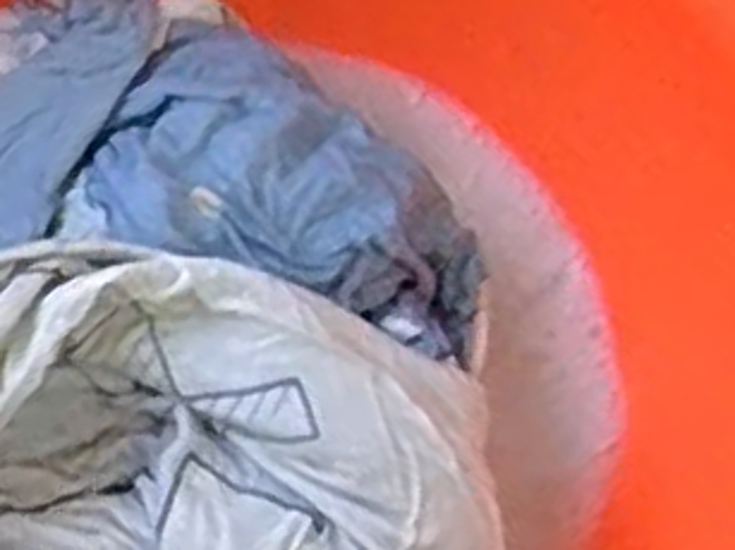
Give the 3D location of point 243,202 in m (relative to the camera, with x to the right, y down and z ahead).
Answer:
(-0.052, -0.030, 0.602)

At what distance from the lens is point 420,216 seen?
661 millimetres

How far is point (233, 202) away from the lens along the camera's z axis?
1.964 ft

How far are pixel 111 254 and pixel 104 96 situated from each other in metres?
0.100

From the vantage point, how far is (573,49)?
708 mm

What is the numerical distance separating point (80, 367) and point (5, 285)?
0.173 ft

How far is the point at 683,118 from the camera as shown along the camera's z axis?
2.235 feet

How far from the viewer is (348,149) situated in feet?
2.114

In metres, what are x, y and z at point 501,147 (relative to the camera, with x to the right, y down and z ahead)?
(0.068, -0.066, 0.764)

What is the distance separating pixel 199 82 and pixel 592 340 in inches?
9.86

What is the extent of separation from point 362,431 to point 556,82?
229 mm

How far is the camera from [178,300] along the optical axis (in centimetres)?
56.4

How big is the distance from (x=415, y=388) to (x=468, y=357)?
0.085 meters

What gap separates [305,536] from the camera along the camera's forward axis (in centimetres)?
57.7

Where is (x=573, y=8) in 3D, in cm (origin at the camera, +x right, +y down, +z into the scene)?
(9.4, -12.4, 69.7)

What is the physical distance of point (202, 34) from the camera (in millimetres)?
674

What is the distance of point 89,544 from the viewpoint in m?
0.572

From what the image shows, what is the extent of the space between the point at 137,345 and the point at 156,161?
8.2 cm
